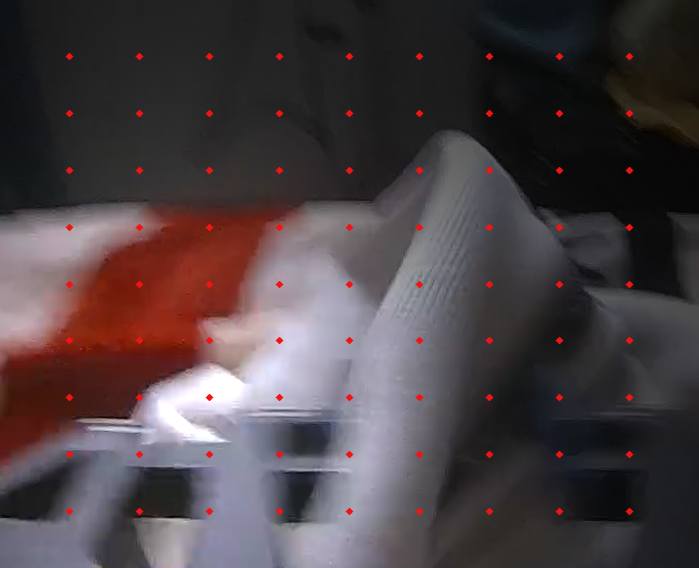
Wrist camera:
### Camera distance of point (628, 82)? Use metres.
0.98

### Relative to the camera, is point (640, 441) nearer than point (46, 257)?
yes

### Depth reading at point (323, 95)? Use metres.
1.39

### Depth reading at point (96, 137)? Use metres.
1.59

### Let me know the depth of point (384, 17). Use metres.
1.34

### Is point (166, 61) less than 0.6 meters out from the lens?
no

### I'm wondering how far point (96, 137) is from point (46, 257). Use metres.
1.32

